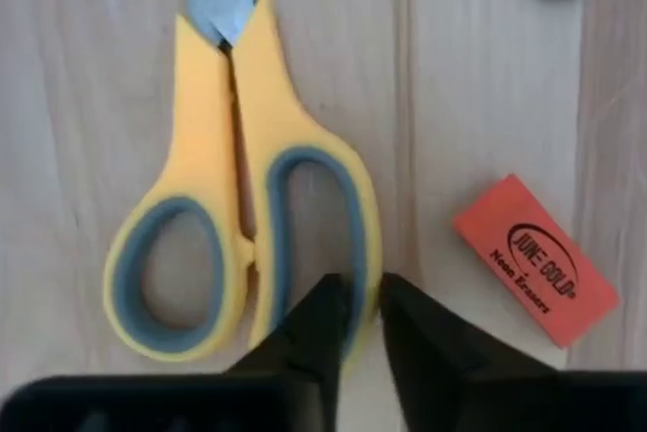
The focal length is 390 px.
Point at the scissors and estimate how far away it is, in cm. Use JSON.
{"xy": [234, 82], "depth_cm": 9.9}
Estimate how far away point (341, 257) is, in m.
0.107
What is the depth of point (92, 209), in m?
0.109
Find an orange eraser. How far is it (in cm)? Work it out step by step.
Position in the image: (537, 261)
Opposite edges: (481, 197), (590, 323)
Apparent span = √((590 − 481)² + (323 − 197)²) = 167 px
Physical span ≈ 4.5 cm
Distance = focal length × physical span ÷ apparent span = 390 × 4.5 ÷ 167 = 10.5 cm
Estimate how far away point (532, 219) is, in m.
0.098
